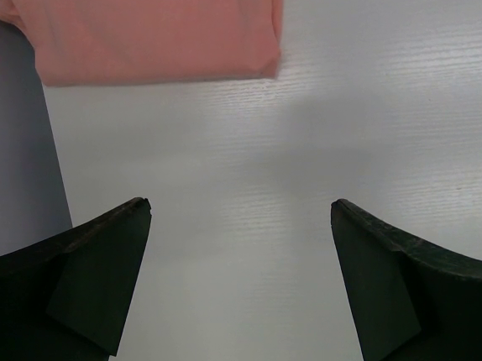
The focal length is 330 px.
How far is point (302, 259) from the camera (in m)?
0.304
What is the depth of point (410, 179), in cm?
27.9
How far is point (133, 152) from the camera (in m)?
0.305
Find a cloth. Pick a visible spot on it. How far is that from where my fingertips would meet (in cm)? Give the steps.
Where the fingertips would meet: at (239, 202), depth ≈ 14.9 cm
Cloth: at (102, 21), depth ≈ 25.5 cm
Forward = object depth − fingertip depth = 25.5 − 14.9 = 10.6 cm
Right of the fingertips ≈ -11.2 cm
Down from the fingertips ≈ -13.0 cm
Straight-line distance = √(forward² + right² + down²) = √(10.6² + (-11.2)² + (-13.0)²) = 20.2 cm
